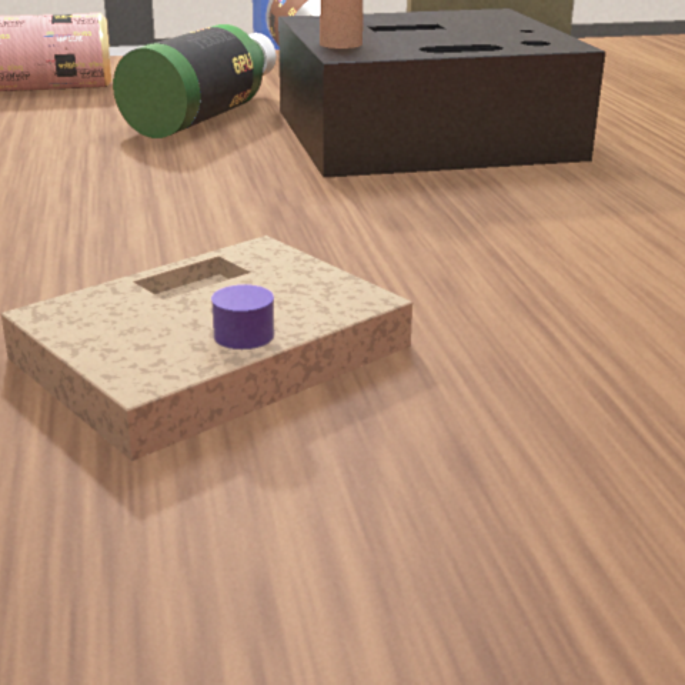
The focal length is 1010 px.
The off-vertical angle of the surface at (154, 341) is 90 degrees.
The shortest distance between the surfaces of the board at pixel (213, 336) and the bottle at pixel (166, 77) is 21.4 centimeters.
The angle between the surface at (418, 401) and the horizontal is 0 degrees.
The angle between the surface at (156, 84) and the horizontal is 90 degrees.
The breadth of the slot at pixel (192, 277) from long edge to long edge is 2.3 centimeters.
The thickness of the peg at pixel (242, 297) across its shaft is 2.1 centimeters.
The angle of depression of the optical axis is 27 degrees.
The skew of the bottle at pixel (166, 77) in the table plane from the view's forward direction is 26 degrees.
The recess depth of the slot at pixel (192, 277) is 0.8 centimeters.
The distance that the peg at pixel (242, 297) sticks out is 1.5 centimeters.
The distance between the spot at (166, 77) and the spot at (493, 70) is 19.9 centimeters.
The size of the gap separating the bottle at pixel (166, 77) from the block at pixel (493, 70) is 1.2 centimeters.
